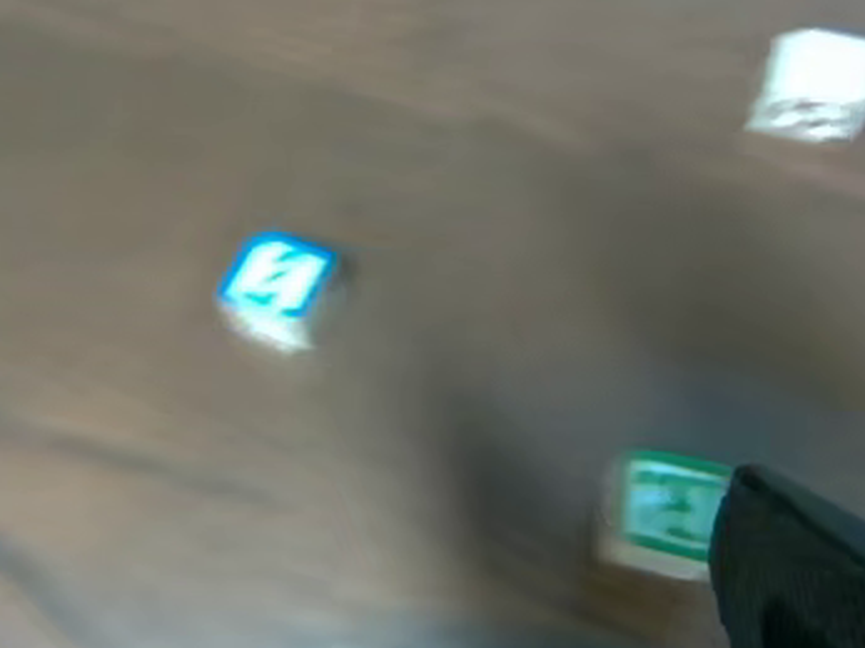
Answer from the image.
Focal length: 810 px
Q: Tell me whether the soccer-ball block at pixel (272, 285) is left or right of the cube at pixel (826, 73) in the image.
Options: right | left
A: left
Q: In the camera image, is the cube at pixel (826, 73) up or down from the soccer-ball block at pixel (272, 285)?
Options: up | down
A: up
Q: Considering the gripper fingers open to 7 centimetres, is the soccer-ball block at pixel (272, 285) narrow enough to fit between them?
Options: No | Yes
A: Yes
